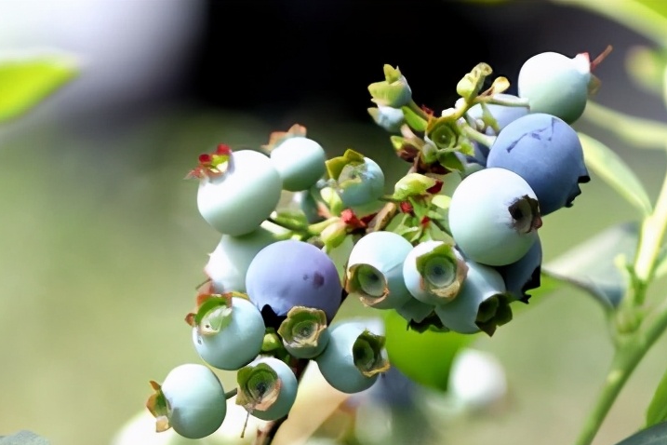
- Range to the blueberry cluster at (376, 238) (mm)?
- 211 mm
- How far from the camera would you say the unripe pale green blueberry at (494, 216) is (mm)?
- 207 mm
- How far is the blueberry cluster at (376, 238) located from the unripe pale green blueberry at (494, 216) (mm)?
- 17 mm
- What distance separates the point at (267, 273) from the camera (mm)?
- 209 mm
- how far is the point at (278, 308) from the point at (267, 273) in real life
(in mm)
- 5 mm
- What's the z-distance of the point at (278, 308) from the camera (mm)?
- 209 mm
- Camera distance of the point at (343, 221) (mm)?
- 221 mm
